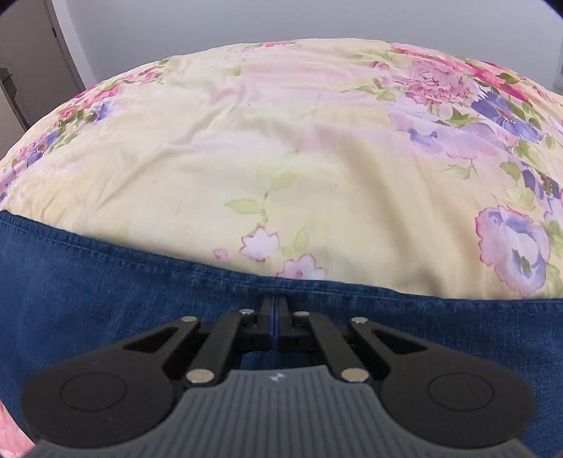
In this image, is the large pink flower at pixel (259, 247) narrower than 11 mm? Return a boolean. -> False
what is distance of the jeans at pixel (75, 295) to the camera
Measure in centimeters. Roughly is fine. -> 16 cm
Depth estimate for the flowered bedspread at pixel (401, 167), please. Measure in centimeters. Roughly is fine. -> 18 cm
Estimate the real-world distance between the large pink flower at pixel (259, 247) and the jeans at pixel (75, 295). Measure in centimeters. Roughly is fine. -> 16 cm
